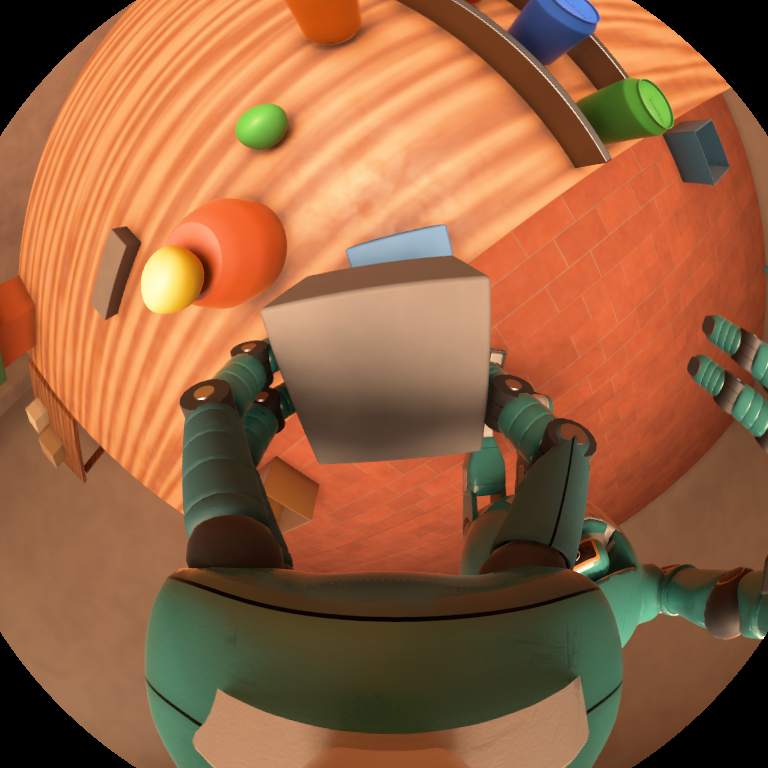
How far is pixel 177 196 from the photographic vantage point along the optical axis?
199mm

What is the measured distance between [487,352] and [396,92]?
27.3 cm

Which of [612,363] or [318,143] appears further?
[612,363]

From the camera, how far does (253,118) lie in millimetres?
134

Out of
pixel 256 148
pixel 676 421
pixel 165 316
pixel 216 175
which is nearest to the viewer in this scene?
pixel 256 148

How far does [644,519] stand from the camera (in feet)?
6.80

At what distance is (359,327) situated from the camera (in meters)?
0.09

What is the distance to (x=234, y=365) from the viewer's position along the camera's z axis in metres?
0.09

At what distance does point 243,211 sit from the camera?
0.579ft

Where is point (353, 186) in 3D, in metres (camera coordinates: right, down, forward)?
(-0.029, -0.185, 0.212)

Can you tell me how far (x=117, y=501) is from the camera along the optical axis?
1547 millimetres

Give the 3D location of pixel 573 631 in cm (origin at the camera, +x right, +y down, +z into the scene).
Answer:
(2.6, 3.4, 2.0)

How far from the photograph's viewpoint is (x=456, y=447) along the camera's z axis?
120mm

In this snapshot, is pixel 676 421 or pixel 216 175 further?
pixel 676 421

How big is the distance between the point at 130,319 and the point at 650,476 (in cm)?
365.3

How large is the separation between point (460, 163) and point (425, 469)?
156.0 cm

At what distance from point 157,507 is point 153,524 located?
191 millimetres

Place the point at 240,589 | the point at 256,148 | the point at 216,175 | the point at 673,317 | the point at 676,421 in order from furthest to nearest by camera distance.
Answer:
the point at 676,421 > the point at 673,317 > the point at 216,175 > the point at 256,148 > the point at 240,589

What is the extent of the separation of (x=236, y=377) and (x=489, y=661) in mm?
94

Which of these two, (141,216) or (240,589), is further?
(141,216)

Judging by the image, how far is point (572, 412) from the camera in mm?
1341

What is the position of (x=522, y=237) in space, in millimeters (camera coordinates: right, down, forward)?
(551, -583, 893)

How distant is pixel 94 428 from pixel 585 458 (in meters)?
0.87
